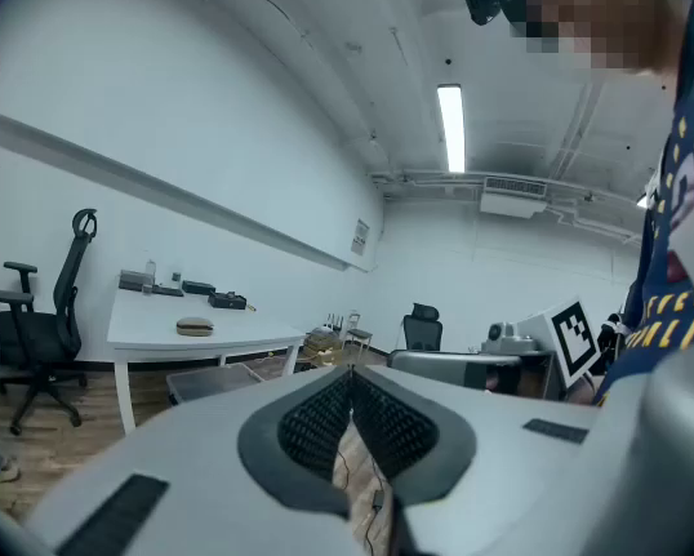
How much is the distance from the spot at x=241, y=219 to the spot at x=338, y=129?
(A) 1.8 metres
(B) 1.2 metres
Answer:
A
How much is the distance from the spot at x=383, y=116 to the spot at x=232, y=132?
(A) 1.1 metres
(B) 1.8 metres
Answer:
B
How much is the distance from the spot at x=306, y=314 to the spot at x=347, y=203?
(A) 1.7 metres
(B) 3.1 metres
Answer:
A
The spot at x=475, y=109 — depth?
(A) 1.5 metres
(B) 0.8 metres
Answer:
A
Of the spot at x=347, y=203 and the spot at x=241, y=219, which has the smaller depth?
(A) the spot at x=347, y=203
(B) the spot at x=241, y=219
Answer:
B
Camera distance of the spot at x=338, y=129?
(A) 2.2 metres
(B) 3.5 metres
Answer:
A
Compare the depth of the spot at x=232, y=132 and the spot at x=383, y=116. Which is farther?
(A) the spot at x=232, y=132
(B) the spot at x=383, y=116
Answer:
B
